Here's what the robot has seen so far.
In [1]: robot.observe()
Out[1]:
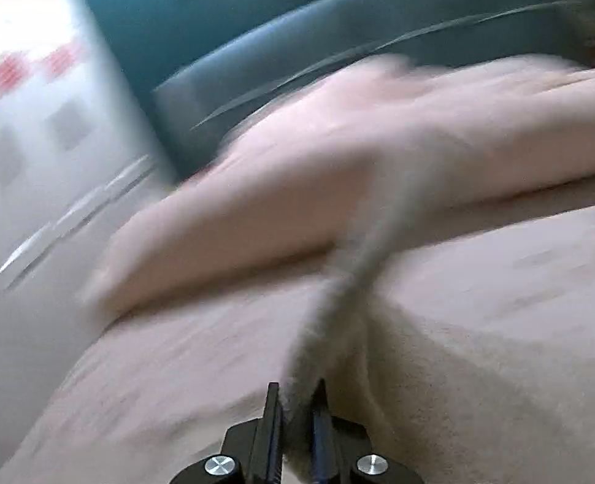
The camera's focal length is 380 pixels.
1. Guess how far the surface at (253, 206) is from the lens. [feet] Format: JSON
{"estimate_ft": 2.2}
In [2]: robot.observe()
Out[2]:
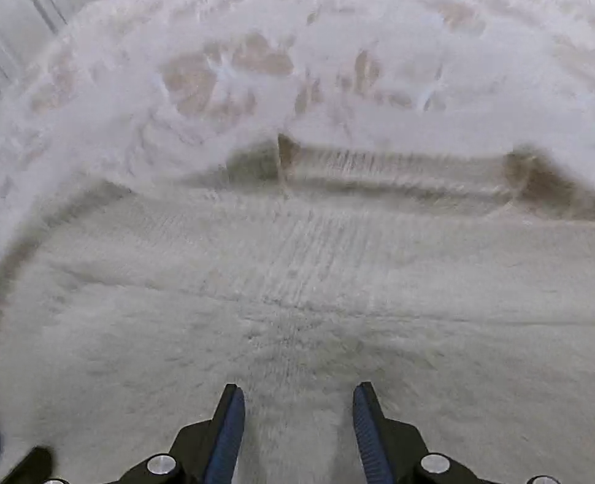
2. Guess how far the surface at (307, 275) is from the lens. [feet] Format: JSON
{"estimate_ft": 0.5}
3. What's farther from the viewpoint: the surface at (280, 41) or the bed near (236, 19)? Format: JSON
{"estimate": "bed near (236, 19)"}
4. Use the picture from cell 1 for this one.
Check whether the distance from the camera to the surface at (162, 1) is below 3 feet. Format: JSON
{"estimate": false}
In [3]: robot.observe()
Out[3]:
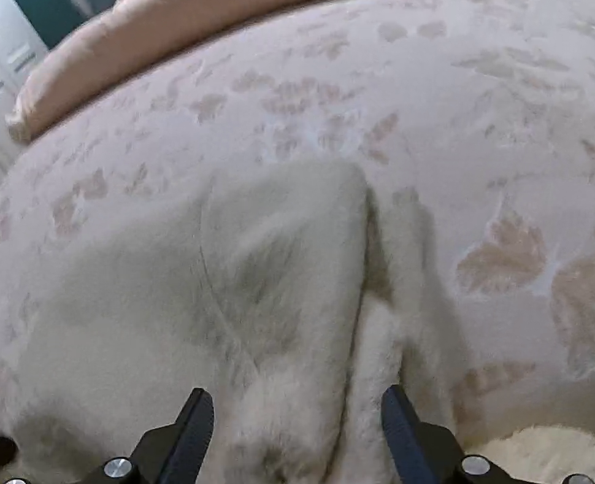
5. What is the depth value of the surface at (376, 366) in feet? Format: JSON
{"estimate_ft": 0.5}
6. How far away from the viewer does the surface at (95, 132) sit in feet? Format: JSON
{"estimate_ft": 2.1}
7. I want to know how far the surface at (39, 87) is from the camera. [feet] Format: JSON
{"estimate_ft": 2.7}
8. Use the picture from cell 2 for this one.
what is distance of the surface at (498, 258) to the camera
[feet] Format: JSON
{"estimate_ft": 0.5}
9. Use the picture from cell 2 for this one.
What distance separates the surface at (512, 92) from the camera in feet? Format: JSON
{"estimate_ft": 0.7}
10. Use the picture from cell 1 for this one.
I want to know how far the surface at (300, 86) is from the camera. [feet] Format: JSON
{"estimate_ft": 4.9}
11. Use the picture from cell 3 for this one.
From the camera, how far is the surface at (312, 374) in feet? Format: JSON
{"estimate_ft": 0.5}
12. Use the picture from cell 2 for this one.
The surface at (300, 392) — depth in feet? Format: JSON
{"estimate_ft": 0.4}
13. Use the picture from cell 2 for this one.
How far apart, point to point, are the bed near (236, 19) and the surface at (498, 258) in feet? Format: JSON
{"estimate_ft": 1.2}
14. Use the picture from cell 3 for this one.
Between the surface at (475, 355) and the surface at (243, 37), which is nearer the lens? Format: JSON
{"estimate": "surface at (475, 355)"}
